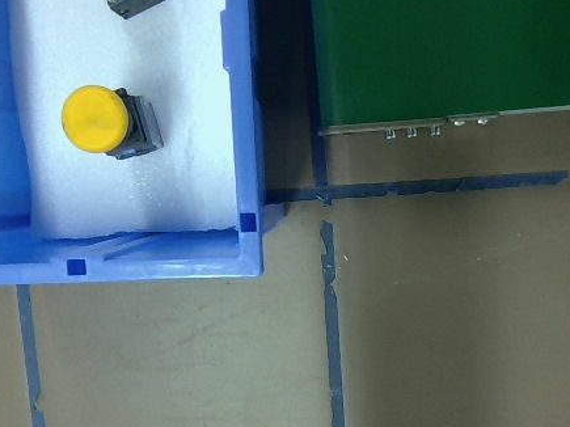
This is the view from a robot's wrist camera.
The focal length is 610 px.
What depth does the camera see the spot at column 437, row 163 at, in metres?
0.453 m.
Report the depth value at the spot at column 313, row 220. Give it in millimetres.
463 mm.
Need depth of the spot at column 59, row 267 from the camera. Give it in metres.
0.337 m.
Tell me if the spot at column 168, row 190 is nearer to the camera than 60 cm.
Yes.
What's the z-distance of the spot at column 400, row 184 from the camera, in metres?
0.456 m.
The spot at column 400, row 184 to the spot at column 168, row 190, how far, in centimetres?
17.0 cm.
